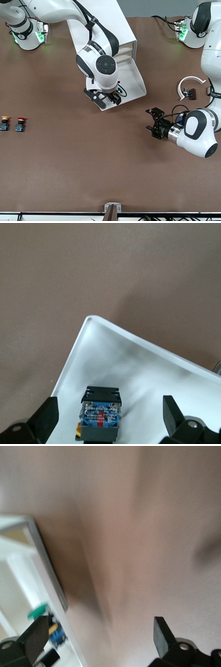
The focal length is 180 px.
In the left-right direction, how far is the tray at (126,356) from the fingers, in millimetres? No need to be exact.
=> Right 16 millimetres
How far does the tray at (126,356) lie from the point of view of this shot?
[A] 203 millimetres
[B] 144 millimetres
[C] 103 millimetres
=> A
wrist cam says up or down from the gripper axis for the tray at (126,356)?
[A] up
[B] down
=> A
